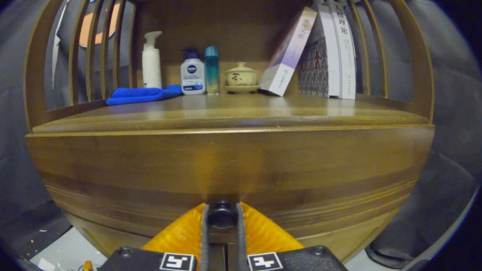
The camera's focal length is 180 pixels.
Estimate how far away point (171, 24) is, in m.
0.397
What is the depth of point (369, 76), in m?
0.236
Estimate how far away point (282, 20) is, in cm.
38.6
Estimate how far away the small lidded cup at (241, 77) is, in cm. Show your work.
Physical size ≈ 6.9 cm
Opposite edges: (226, 78), (257, 77)
Size in the image = √((257 − 226)² + (78 − 77)²) = 31 px
Depth = focal length × physical size ÷ size in the image = 180 × 6.9 ÷ 31 = 40.1 cm
